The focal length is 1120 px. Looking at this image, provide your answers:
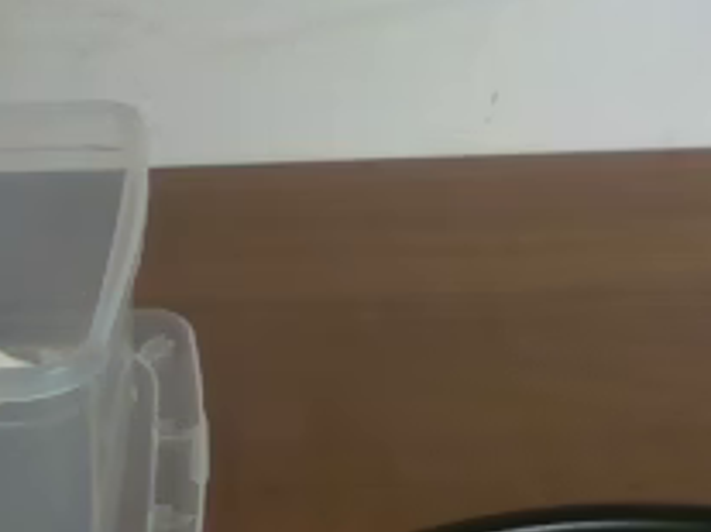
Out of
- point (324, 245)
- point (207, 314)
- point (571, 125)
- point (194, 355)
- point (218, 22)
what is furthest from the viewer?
point (571, 125)

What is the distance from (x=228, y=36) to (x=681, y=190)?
251 mm

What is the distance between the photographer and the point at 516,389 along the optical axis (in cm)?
44.7

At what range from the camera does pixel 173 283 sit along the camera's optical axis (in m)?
0.51

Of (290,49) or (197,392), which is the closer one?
(197,392)

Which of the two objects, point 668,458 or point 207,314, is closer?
point 668,458

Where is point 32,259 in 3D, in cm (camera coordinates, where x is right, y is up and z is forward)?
(-13.2, 0.3, 44.3)

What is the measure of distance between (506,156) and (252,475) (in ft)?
1.03

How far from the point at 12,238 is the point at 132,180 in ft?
0.34

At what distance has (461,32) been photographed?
0.62 meters

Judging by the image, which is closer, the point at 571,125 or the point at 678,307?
the point at 678,307

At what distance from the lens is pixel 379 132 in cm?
64.0

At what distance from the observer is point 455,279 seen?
0.52m

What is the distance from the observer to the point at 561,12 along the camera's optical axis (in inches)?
24.44

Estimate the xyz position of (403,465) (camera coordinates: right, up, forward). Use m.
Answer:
(0.016, -0.071, 0.403)

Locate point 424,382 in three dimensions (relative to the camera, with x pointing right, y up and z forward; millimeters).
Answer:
(26, -46, 449)

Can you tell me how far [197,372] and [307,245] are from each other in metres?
0.13

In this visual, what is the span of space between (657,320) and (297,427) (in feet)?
0.56

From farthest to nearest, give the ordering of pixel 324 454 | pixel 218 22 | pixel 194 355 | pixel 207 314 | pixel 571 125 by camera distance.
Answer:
pixel 571 125 → pixel 218 22 → pixel 207 314 → pixel 194 355 → pixel 324 454

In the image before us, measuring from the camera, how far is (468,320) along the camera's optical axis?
490mm

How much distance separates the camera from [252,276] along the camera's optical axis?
1.710ft

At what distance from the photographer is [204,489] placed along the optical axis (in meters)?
0.37

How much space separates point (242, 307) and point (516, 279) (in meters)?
0.13
